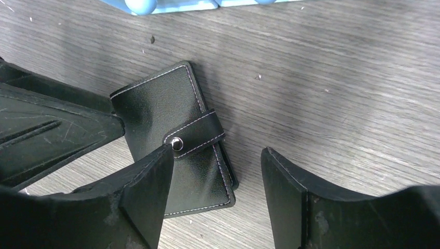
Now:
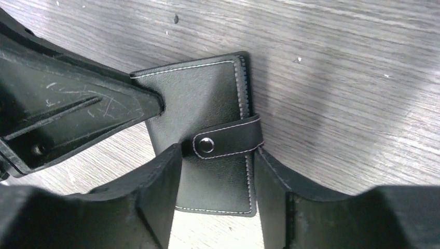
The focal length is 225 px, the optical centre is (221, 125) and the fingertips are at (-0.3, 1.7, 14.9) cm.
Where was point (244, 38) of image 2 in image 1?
[213, 58]
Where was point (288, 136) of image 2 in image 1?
[252, 143]
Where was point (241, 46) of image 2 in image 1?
[210, 64]
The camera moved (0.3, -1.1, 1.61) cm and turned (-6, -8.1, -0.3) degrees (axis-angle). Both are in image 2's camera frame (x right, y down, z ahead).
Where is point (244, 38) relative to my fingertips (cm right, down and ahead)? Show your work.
Match in image 1: (213, 58)
Lens distortion: small
Corrected for the turn = (213, 58) rotated by (6, 8.1, 0.3) degrees = (246, 31)
Parallax in y = 31 - 38 = -7 px, too small to triangulate
Depth ≈ 14.1 cm
Right of the camera = (x - centre x) × depth / focal length = (244 - 221) × 14.1 / 225 = 1.4 cm
Down from the camera = (y - centre y) × depth / focal length = (38 - 125) × 14.1 / 225 = -5.5 cm
From the fingertips = (right, down, depth) - fingertips = (1.4, -5.5, 14.1) - (-0.3, 1.7, 14.9) = (1.7, -7.2, -0.8) cm
Between the fingers? no
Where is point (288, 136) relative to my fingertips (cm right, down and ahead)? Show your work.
Match in image 1: (252, 143)
Lens distortion: small
Corrected for the turn = (252, 143) rotated by (6, 8.1, 0.3) degrees = (285, 120)
Parallax in y = 120 - 136 = -16 px
Pixels from centre = 120 - 125 = -5 px
Depth = (focal length × move down - pixels from centre × move ahead) / parallax = (225 × (-1.1) - (-5) × 1.61) / (-16) = (-247.5 - (-8.05)) / (-16) = -239.45 / (-16) = 15.0 cm
Right of the camera = (x - centre x) × depth / focal length = (288 - 221) × 15.0 / 225 = 4.5 cm
Down from the camera = (y - centre y) × depth / focal length = (136 - 125) × 15.0 / 225 = 0.7 cm
From the fingertips = (right, down, depth) - fingertips = (4.5, 0.7, 15.0) - (-0.3, 1.7, 14.9) = (4.8, -1.0, 0.1) cm
Between the fingers? maybe
